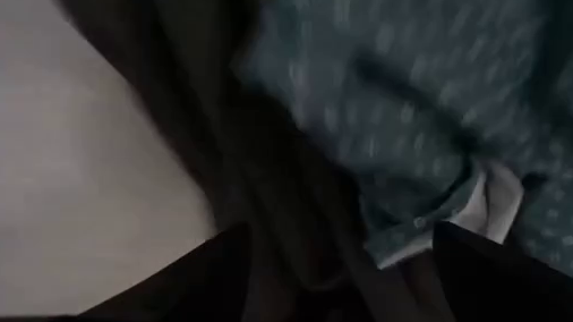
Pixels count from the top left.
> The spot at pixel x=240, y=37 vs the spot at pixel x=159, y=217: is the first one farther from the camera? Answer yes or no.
no
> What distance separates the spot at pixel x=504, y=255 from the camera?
8 centimeters
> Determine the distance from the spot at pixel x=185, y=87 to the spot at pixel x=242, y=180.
4 centimeters
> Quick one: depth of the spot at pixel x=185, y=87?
14 centimeters
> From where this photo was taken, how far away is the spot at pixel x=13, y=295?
15 centimeters
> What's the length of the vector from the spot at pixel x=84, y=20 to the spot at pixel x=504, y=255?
15 centimeters
